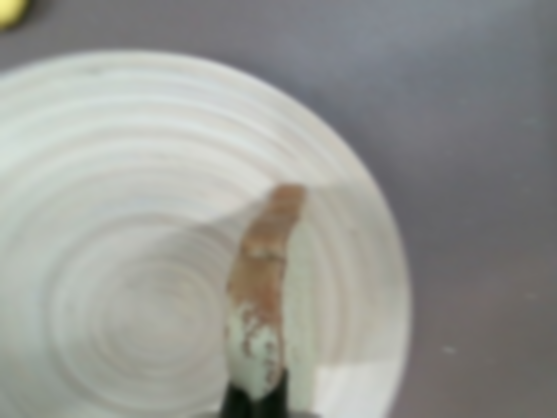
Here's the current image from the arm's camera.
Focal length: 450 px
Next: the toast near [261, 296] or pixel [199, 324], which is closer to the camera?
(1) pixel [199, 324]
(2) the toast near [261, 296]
2
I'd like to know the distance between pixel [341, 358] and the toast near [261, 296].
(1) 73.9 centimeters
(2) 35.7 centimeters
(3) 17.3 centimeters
3
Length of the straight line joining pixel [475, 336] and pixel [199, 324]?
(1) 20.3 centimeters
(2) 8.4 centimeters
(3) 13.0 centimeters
1
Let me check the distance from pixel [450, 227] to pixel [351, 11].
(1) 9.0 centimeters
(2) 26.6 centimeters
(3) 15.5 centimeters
3
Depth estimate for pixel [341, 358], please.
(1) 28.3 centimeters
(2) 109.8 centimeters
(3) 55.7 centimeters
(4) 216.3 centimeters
1
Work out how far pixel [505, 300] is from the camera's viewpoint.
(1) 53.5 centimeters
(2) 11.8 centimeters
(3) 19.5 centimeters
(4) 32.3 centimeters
4
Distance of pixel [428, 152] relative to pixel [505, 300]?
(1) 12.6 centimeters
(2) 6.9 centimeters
1
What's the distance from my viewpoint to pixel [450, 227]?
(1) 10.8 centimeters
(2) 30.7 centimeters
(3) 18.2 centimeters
2
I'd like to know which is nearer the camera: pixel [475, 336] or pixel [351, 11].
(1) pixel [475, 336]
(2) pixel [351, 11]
2
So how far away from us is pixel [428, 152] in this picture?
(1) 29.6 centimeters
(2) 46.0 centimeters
1
